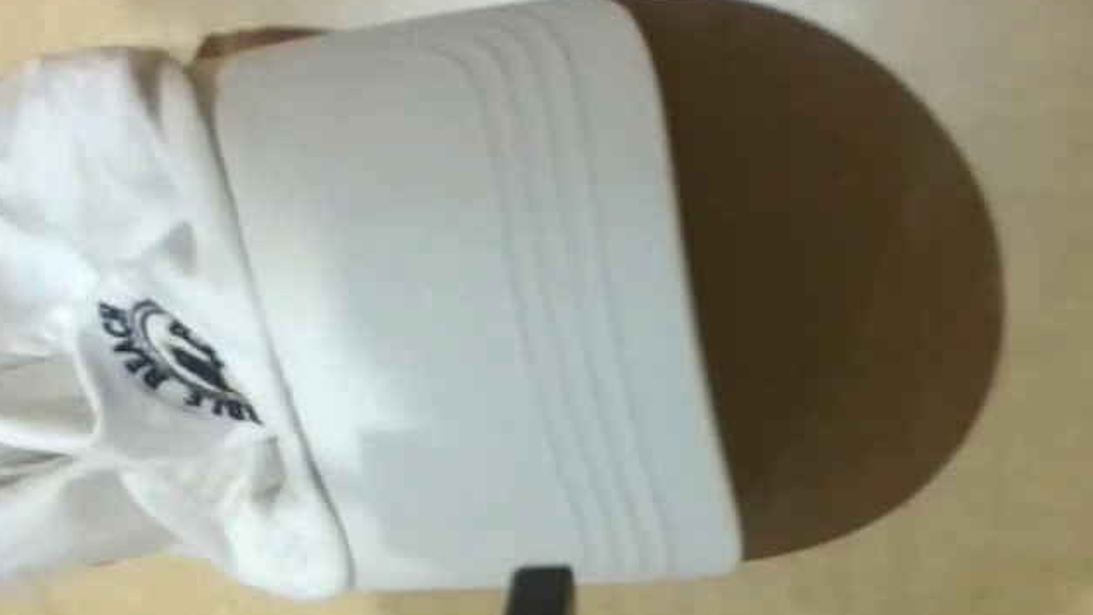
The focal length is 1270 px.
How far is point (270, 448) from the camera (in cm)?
25.5
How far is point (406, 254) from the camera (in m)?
0.201
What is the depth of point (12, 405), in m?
0.261
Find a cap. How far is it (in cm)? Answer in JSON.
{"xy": [246, 318], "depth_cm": 21.1}
